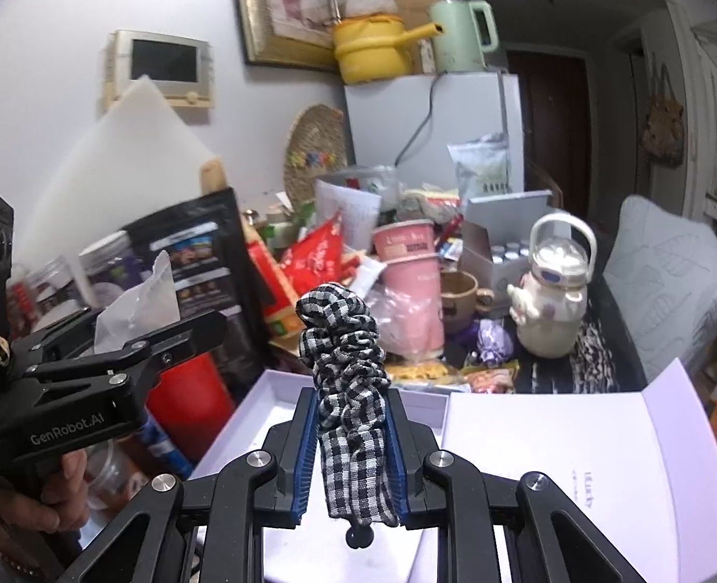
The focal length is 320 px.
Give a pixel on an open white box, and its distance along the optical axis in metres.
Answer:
[339, 564], 0.205 metres

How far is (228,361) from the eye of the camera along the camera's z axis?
377 mm

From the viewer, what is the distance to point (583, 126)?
248.0 centimetres

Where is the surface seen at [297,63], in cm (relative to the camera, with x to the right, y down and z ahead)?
(-15.6, -61.5, 68.6)

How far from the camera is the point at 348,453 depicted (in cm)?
10.1

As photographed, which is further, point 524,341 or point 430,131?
point 430,131

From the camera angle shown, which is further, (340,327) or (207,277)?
(207,277)

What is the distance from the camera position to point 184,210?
12.53 inches

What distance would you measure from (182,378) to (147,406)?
52 millimetres

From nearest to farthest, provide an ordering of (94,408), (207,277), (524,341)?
(94,408)
(207,277)
(524,341)

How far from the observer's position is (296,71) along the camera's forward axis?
0.739 meters

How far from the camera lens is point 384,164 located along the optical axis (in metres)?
0.916

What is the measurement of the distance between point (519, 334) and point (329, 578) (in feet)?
1.274

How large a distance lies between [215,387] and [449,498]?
12.64 inches

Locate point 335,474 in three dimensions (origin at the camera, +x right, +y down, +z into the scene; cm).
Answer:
(-0.8, 6.5, 9.9)

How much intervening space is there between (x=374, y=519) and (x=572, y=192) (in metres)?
3.969

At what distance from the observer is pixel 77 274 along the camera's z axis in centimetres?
27.9

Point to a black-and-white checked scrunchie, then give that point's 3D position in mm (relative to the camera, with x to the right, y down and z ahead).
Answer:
(349, 374), at (-3, 30, 111)

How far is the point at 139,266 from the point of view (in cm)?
31.5
